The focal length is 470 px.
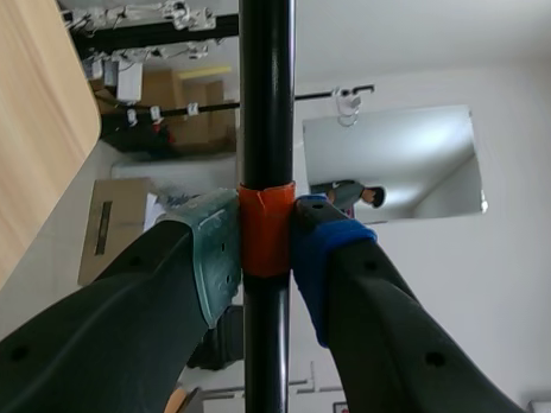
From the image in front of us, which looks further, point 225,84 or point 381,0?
point 225,84

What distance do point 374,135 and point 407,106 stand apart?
24.5cm

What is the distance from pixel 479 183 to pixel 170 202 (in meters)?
1.631

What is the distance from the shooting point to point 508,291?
2343 millimetres

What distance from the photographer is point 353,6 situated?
1.910m

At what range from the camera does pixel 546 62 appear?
2.401 m

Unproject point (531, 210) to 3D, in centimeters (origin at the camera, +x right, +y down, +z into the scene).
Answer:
(135.5, 2.3, 235.8)

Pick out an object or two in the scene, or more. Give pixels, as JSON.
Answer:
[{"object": "rod", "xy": [265, 70]}]

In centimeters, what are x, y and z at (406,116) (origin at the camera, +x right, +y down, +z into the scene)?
(72.9, -49.8, 252.7)

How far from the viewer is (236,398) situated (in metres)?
2.351

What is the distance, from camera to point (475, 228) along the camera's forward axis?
2404mm

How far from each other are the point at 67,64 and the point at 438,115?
2290 mm

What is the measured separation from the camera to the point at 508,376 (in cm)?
230.2

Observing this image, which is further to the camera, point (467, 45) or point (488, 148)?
point (488, 148)

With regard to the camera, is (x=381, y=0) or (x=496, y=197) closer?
(x=381, y=0)

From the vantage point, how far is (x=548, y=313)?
7.540ft

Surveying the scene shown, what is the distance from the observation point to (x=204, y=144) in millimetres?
2369

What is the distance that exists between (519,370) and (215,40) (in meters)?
2.157
